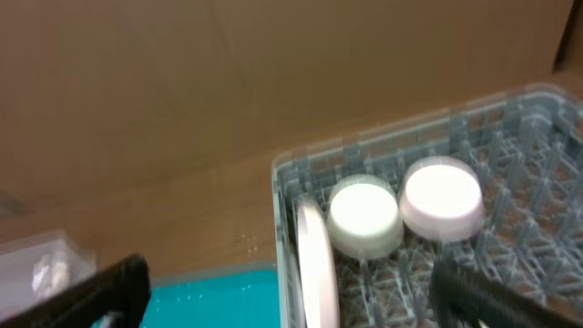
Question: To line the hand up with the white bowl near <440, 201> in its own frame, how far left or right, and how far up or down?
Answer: right 20.8 cm, then down 14.7 cm

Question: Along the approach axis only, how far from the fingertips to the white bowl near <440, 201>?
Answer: 27.8 cm

